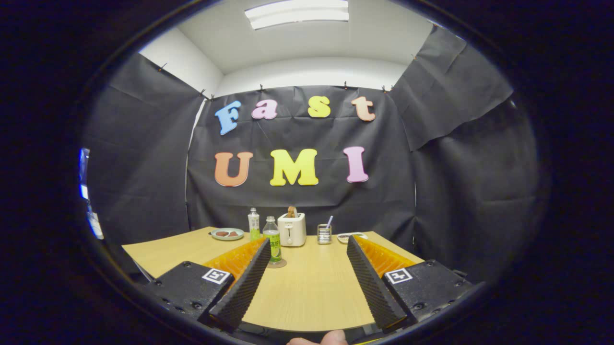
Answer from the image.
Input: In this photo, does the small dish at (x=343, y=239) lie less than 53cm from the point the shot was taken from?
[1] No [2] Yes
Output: 1
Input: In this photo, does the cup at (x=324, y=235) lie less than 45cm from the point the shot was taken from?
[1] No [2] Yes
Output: 1
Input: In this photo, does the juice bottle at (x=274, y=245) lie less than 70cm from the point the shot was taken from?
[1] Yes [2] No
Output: 1
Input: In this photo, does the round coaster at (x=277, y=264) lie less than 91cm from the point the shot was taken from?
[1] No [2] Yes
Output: 2
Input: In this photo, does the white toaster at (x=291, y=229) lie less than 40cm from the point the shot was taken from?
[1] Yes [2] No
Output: 2
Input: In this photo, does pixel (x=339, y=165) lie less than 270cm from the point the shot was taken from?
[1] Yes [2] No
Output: 1
